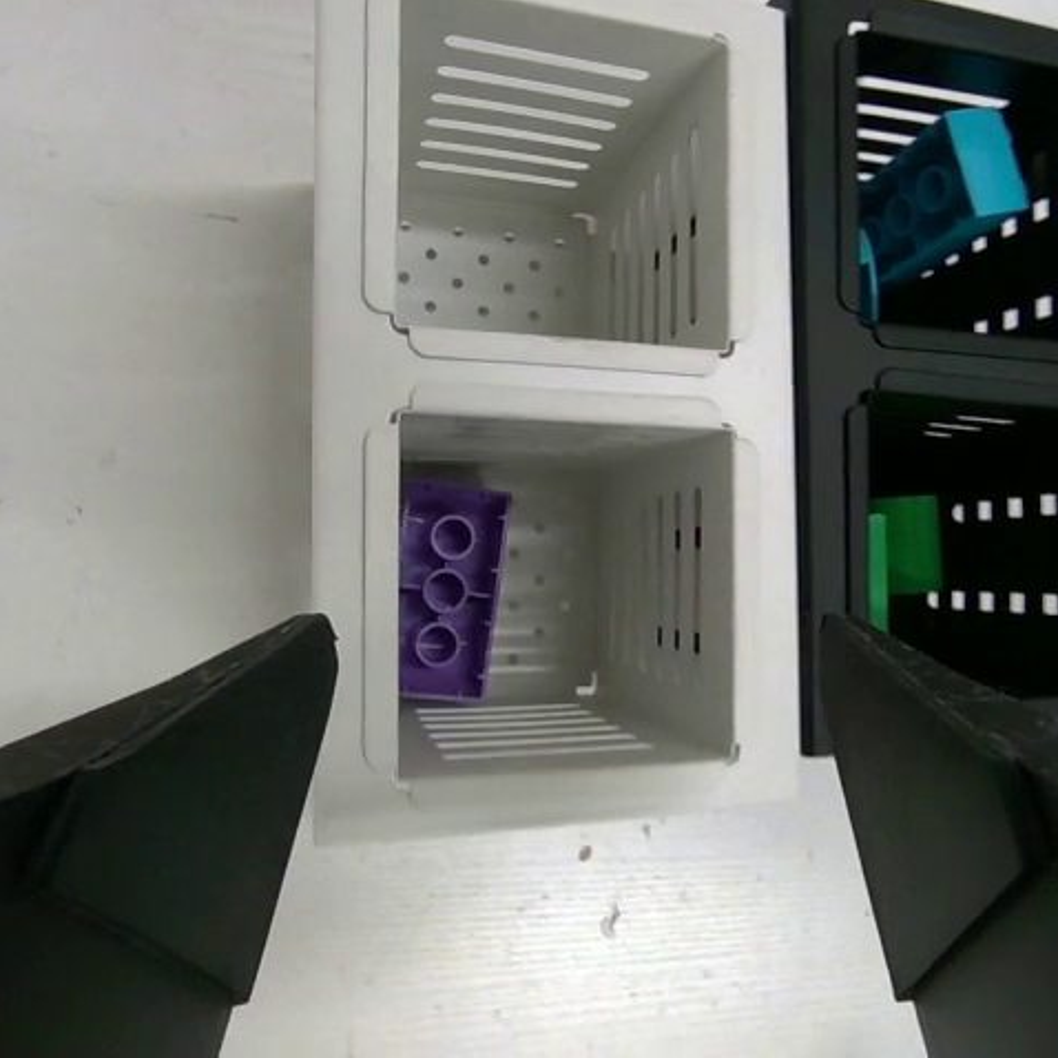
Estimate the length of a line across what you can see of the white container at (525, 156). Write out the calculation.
True span: about 10.5 cm
Edge pixels: (315, 417), (791, 412)
Span in pixels = sqrt((791 - 315)^2 + (417 - 412)^2) = 476 px
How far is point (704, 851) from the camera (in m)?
0.329
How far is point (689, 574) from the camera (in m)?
0.218
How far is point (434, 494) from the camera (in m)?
0.258
